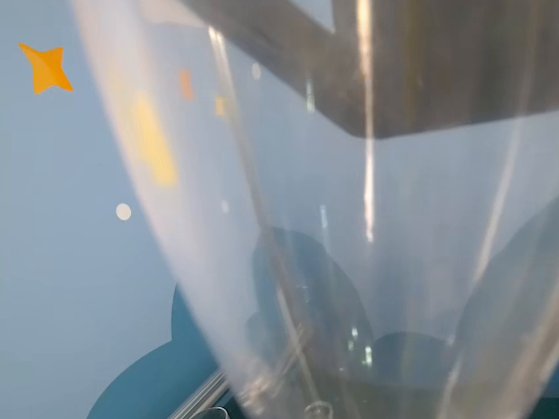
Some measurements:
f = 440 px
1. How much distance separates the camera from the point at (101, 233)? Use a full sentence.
The camera sees the point at (101, 233) at a depth of 74.4 cm.
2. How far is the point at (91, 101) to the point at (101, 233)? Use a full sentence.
The distance from the point at (91, 101) to the point at (101, 233) is 17.7 cm.
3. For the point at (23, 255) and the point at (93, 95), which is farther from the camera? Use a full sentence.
Looking at the point at (23, 255) and the point at (93, 95), the one further back is the point at (93, 95).
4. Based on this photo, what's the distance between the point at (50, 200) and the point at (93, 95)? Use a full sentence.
The straight-line distance between the point at (50, 200) and the point at (93, 95) is 16.5 cm.
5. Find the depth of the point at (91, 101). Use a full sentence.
The z-distance from the camera to the point at (91, 101) is 76.3 cm.
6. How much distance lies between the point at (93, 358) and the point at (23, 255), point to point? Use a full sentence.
A straight line from the point at (93, 358) to the point at (23, 255) would be 16.1 cm long.
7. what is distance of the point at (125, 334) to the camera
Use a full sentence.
From the lens, the point at (125, 334) is about 75.1 cm away.
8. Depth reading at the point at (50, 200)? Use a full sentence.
The estimated depth of the point at (50, 200) from the camera is 69.1 cm.
